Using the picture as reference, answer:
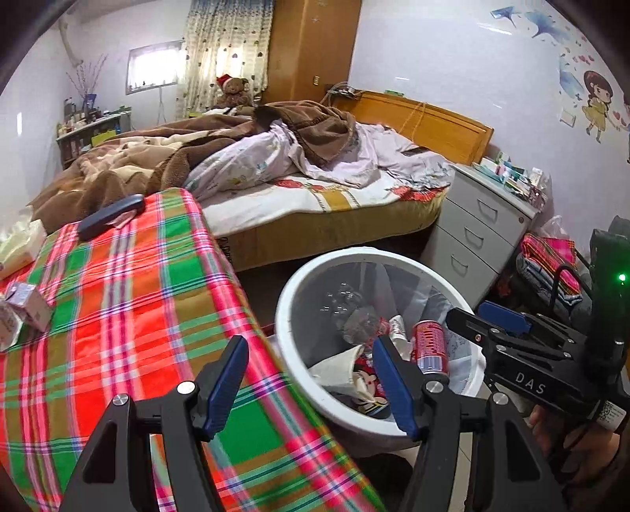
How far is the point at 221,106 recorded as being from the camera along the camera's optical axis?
1890mm

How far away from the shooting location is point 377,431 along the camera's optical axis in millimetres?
154

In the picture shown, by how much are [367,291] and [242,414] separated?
0.243 metres

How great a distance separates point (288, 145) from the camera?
0.791 m

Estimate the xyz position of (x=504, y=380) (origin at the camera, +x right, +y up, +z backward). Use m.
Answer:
(0.107, -0.058, -0.094)

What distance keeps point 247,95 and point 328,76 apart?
89.4 cm

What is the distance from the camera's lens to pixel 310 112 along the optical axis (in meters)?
0.882

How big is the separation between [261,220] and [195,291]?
0.406 meters

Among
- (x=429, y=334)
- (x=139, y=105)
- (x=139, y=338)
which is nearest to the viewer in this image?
(x=139, y=338)

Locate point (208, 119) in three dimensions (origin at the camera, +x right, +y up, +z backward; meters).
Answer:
(-0.649, 0.976, -1.169)

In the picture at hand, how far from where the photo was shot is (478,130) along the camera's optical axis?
35.53 inches

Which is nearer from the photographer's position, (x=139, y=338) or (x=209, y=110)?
(x=139, y=338)

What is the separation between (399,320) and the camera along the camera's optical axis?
32.6cm

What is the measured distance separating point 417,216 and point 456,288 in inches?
15.28

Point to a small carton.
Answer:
[28,307]

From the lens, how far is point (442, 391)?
7.0 cm

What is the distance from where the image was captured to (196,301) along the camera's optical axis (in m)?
0.232

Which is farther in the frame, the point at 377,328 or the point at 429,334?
the point at 377,328
